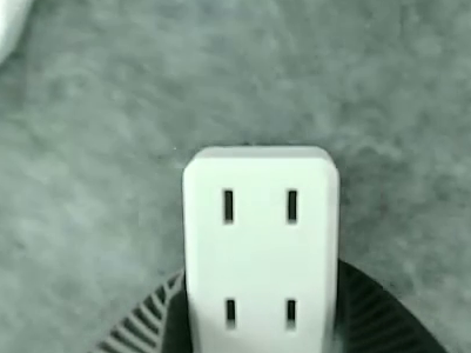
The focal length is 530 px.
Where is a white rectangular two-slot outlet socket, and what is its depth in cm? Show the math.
Position in the image: (261, 205)
Edge pixels: (187, 277), (336, 277)
Apparent span = 336 - 187 = 149 px
Actual span: about 2.9 cm
Distance = focal length * actual span / apparent span = 530 * 2.9 / 149 = 10.3 cm
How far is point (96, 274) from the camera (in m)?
0.122
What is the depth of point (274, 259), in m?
0.100
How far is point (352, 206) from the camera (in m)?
0.124
